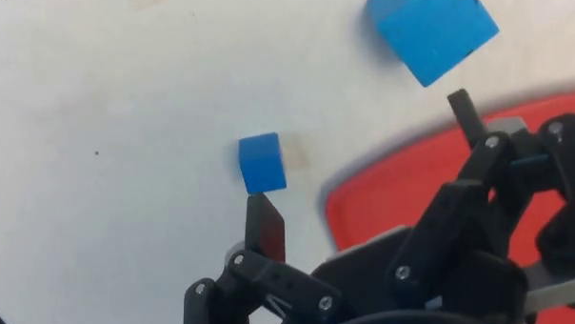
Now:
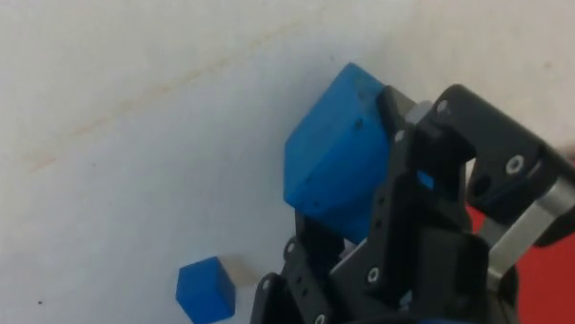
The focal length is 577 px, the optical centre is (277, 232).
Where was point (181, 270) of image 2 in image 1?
[241, 141]
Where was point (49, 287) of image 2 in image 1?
[111, 137]
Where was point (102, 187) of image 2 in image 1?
[193, 40]
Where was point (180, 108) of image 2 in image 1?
out of view
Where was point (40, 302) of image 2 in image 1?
[97, 153]
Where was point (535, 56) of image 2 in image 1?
out of view
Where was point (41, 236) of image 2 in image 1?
[120, 81]
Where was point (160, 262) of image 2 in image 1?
[223, 129]
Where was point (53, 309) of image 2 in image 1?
[108, 162]
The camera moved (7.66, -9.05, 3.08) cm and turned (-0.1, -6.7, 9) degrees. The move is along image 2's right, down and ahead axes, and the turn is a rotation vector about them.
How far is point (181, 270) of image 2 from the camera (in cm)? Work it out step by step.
Match in image 1: (241, 141)
Lens distortion: small
Without the rotation = (241, 141) rotated by (0.1, 6.7, -9) degrees = (294, 142)
Disparity in y = 142 - 270 = -128 px
Pixels from centre = 142 - 232 = -90 px
Depth = (focal length × move down - pixels from centre × move ahead) / disparity = (577 × (-9.05) - (-90) × 3.08) / (-128) = (-5221.85 - (-277.2)) / (-128) = -4944.65 / (-128) = 38.6 cm
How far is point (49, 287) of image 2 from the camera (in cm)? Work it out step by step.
Match in image 1: (111, 137)
Lens distortion: small
Without the rotation = (111, 137) rotated by (0.1, 6.7, -9) degrees = (169, 160)
Disparity in y = 160 - 287 = -127 px
Pixels from centre = 160 - 232 = -72 px
Depth = (focal length × move down - pixels from centre × move ahead) / disparity = (577 × (-9.05) - (-72) × 3.08) / (-127) = (-5221.85 - (-221.76)) / (-127) = -5000.09 / (-127) = 39.4 cm
